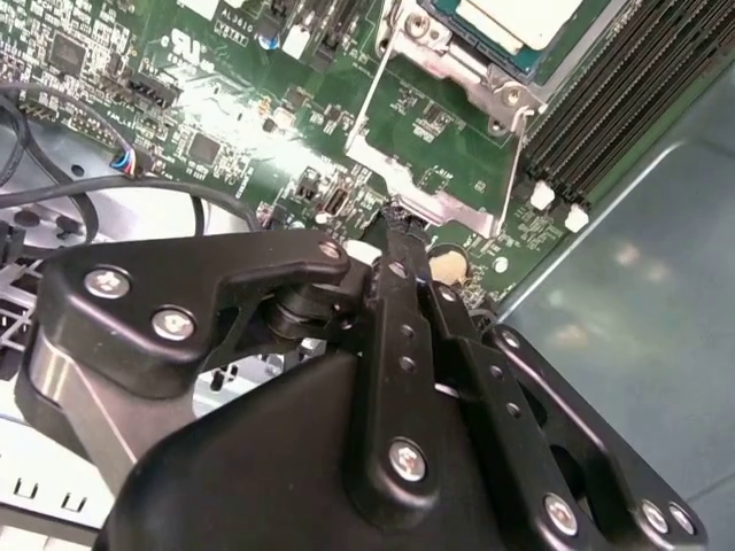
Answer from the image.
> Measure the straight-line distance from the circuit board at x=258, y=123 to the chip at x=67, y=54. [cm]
7.5 cm.
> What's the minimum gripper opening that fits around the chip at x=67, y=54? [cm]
1.2 cm.
